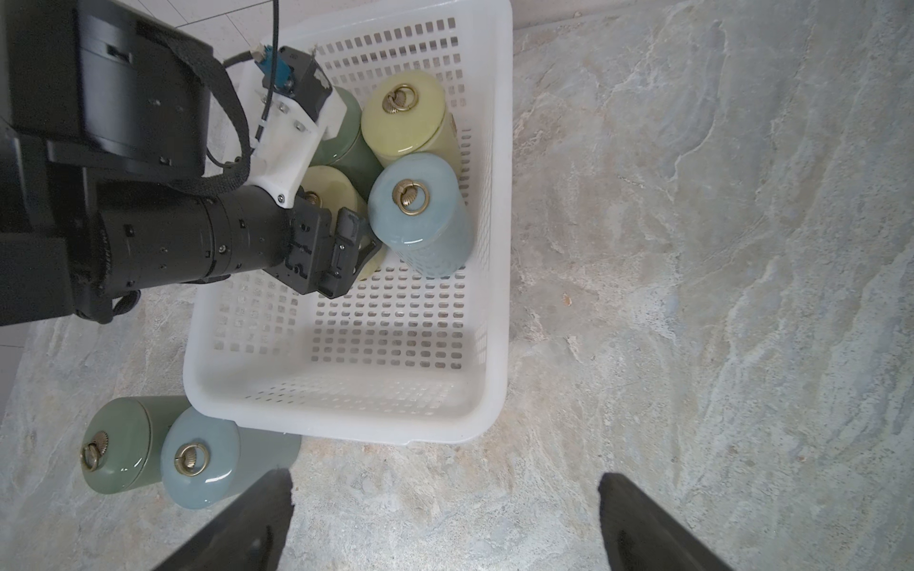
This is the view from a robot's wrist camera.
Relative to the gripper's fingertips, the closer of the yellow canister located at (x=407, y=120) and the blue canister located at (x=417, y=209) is the blue canister.
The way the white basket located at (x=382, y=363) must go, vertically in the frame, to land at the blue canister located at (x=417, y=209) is up.
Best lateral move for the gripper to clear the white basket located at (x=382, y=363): right.
